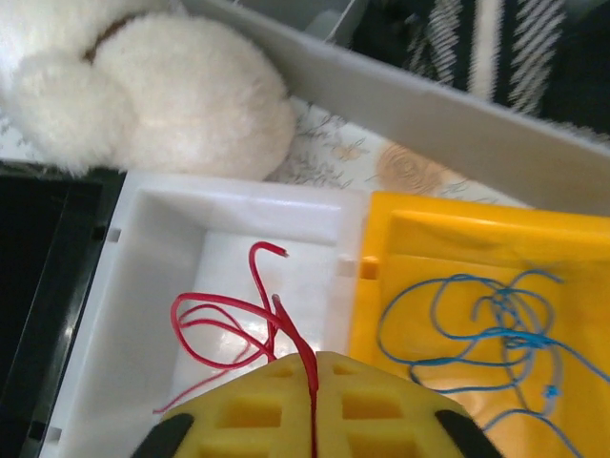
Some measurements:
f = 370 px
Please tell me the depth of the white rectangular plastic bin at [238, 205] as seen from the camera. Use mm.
roughly 183 mm

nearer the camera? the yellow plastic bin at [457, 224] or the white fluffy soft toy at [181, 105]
the yellow plastic bin

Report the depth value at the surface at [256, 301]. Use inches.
roughly 9.3 in

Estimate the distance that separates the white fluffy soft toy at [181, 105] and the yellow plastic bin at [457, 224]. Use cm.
roughly 13.9 cm

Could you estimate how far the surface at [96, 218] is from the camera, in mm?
roughly 183 mm

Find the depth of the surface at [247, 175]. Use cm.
roughly 19.4 cm

